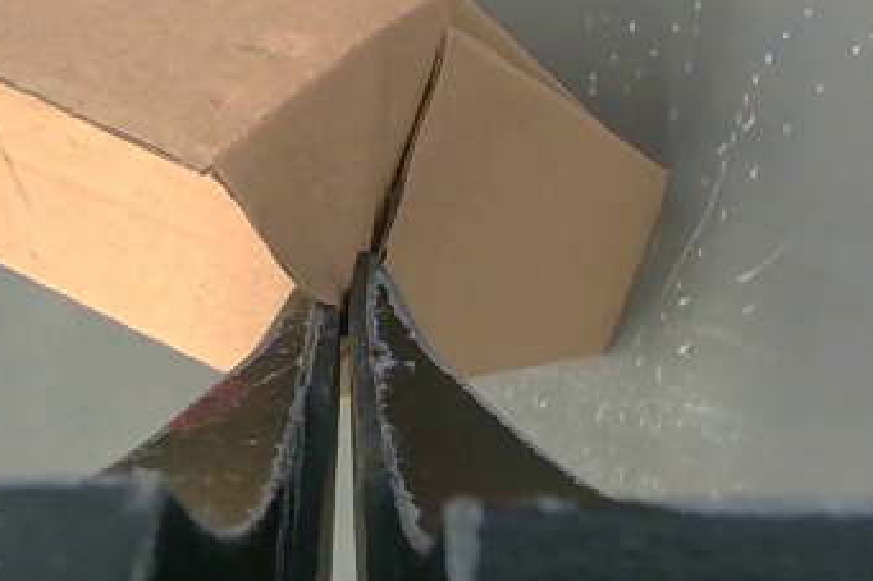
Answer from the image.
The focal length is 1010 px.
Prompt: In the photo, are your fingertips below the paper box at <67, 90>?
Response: yes

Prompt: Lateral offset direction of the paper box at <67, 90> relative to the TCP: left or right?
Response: left

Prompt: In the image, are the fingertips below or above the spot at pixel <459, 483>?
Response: above

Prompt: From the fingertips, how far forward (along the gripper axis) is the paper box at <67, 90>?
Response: 0.018 metres

